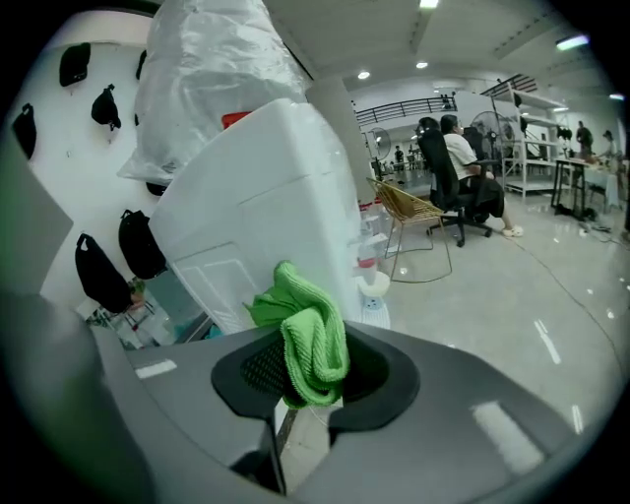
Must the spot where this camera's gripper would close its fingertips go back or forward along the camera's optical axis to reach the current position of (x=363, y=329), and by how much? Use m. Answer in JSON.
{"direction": "back", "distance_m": 0.021}

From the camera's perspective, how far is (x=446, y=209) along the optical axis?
1028 millimetres

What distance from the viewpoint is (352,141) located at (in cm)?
129.0

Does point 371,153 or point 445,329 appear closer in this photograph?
point 445,329

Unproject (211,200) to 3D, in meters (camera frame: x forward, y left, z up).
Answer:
(0.093, 0.078, 0.036)

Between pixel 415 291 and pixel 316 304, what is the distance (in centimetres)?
100.5

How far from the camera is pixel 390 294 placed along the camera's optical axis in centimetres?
89.1

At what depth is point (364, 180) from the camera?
143.9cm

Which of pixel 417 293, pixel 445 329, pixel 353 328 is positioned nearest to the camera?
pixel 353 328

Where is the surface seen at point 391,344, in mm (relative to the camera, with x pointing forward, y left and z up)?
(66, -40, -50)

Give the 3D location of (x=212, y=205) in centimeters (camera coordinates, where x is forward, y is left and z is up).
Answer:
(9.5, 7.8, 3.3)

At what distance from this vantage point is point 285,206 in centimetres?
8.1

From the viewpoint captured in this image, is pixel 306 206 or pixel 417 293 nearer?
pixel 306 206

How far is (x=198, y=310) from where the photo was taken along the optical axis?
626mm

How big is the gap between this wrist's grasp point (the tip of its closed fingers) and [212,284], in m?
0.130

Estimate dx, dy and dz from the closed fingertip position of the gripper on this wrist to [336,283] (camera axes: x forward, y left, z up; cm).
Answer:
(0.8, -2.2, 2.6)

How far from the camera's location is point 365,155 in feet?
4.334

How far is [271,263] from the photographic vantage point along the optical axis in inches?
4.18

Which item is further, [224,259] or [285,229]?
[224,259]

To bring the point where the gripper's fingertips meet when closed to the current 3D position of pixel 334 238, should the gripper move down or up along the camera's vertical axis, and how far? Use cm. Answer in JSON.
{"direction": "up", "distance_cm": 6.0}

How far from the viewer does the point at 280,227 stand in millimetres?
89

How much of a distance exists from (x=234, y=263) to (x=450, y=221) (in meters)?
1.881

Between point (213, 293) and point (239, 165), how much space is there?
0.170m

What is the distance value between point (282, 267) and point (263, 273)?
0.060 feet

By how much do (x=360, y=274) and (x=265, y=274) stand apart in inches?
5.12

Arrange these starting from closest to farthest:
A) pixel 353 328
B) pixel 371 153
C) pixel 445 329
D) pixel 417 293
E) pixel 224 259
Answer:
pixel 353 328, pixel 224 259, pixel 445 329, pixel 417 293, pixel 371 153

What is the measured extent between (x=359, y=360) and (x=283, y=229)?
0.294ft
